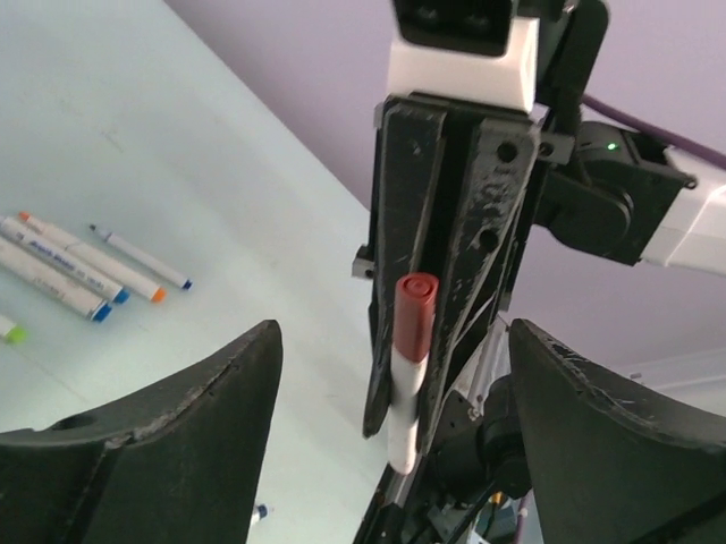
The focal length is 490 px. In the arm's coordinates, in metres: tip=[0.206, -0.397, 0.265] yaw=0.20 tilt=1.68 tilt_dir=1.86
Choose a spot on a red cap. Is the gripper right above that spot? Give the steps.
Red cap: pixel (415, 299)
Where the gripper would land: (396, 330)
Offset right in the image ≈ -0.003 m
Offset up in the image ≈ 0.002 m
Image right, in the arm's axes = (cos(yaw), sin(yaw)) = (cos(0.20), sin(0.20)) = (0.980, 0.199)
Image up, in the arm's axes = (-sin(yaw), cos(yaw)) = (-0.199, 0.980)
Move = offset right × image right + offset up × image up = -0.003 × (0.980, 0.199) + 0.002 × (-0.199, 0.980) = (-0.003, 0.001) m
Target = tip + move = (0.206, -0.397) + (-0.003, 0.001) = (0.203, -0.396) m
Length of the move = √((-0.003)² + 0.001²) = 0.003 m
Lined up (within 0.02 m)? 0.003 < 0.02, so yes
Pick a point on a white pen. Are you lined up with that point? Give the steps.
White pen: pixel (165, 271)
Where the gripper would land: (396, 330)
Offset right in the image ≈ -0.049 m
Offset up in the image ≈ 0.199 m
Image right, in the arm's axes = (cos(yaw), sin(yaw)) = (cos(0.20), sin(0.20)) = (0.980, 0.199)
Image up, in the arm's axes = (-sin(yaw), cos(yaw)) = (-0.199, 0.980)
Move = offset right × image right + offset up × image up = -0.049 × (0.980, 0.199) + 0.199 × (-0.199, 0.980) = (-0.088, 0.185) m
Target = tip + move = (0.206, -0.397) + (-0.088, 0.185) = (0.118, -0.212) m
Length of the move = √((-0.088)² + 0.185²) = 0.205 m
Lined up (within 0.02 m)? 0.205 ≥ 0.02, so no
